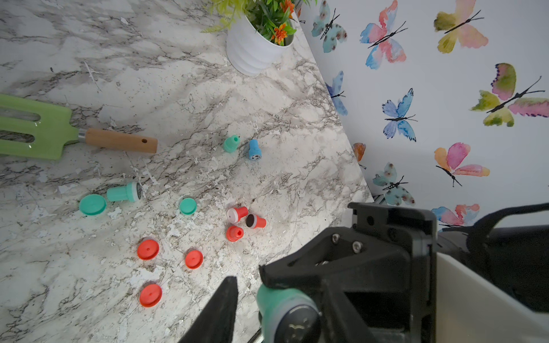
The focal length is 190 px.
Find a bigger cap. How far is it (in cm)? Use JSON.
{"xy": [92, 205], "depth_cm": 25.4}
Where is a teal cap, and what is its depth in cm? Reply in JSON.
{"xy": [188, 206], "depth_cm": 32.1}
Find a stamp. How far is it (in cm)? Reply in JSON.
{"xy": [273, 299], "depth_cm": 9.4}
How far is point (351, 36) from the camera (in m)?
0.62
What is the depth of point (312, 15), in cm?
68.2
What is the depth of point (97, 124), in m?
0.28
